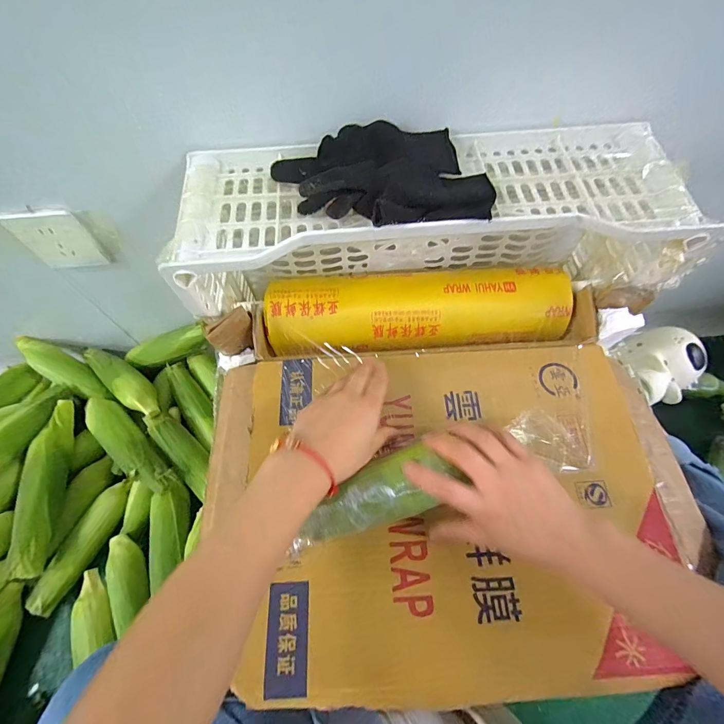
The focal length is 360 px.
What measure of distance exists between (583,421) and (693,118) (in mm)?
1553

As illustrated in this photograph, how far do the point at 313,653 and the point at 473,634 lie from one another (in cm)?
14.2

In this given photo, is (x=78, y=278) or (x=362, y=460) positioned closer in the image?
(x=362, y=460)

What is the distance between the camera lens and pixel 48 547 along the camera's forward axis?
0.557m

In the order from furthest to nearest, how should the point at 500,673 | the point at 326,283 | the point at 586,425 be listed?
the point at 326,283
the point at 586,425
the point at 500,673

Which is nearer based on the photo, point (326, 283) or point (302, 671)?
point (302, 671)

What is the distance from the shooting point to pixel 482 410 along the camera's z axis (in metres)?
0.415

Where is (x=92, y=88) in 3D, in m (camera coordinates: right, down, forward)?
(-1.020, -1.038, 1.372)

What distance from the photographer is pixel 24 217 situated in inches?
17.75

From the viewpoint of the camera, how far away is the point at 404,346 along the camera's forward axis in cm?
50.0

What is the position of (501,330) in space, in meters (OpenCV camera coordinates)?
(0.187, -0.042, 0.486)

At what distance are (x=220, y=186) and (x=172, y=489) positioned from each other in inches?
18.96

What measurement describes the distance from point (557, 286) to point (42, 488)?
83.0cm

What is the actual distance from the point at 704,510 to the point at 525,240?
37.9cm

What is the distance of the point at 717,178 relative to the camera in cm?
132.4

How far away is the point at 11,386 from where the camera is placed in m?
0.712

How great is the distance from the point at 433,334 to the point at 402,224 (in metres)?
0.190

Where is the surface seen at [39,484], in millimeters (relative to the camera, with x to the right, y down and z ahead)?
(-509, 193, 572)

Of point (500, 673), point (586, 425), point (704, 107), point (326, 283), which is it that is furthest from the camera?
point (704, 107)

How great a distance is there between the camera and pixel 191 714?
0.192 m

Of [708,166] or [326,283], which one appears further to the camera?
[708,166]

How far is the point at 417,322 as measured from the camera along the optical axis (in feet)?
1.604

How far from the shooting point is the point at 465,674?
30.9 centimetres
